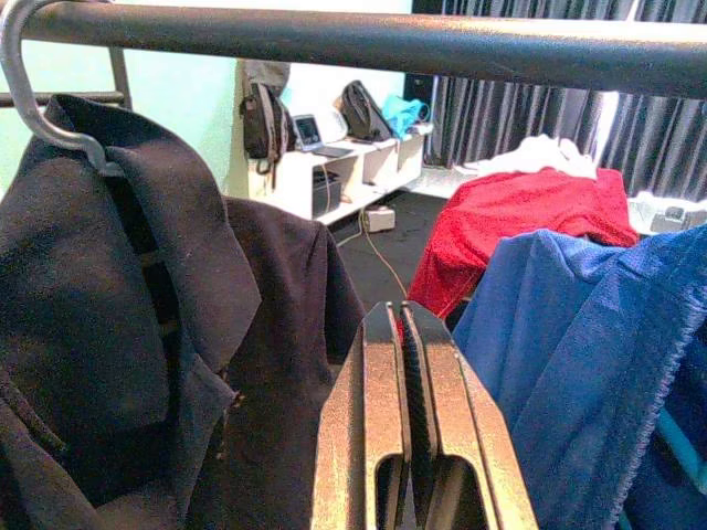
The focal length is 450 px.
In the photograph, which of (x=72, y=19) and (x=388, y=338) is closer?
(x=388, y=338)

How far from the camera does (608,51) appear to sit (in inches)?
5.77

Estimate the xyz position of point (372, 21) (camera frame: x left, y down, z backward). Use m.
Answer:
(-0.007, -0.091, -0.171)

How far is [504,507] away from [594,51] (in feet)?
0.481

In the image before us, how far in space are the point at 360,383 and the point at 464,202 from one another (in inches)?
47.70

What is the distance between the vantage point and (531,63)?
0.517ft

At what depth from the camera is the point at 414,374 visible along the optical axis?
8.0 centimetres

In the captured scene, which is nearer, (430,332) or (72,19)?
(430,332)

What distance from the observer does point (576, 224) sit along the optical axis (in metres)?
1.078

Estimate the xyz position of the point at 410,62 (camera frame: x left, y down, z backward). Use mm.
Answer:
(-22, -77, -176)

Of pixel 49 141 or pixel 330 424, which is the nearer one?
pixel 330 424

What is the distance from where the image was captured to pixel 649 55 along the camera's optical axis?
5.65 inches

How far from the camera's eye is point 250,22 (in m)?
0.190

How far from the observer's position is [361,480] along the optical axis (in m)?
0.062

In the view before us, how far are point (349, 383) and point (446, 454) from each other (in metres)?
0.020

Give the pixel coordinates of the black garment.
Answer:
[112,310]

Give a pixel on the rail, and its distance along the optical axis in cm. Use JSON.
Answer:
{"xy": [387, 38], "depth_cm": 17.1}

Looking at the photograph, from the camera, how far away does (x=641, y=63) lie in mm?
145
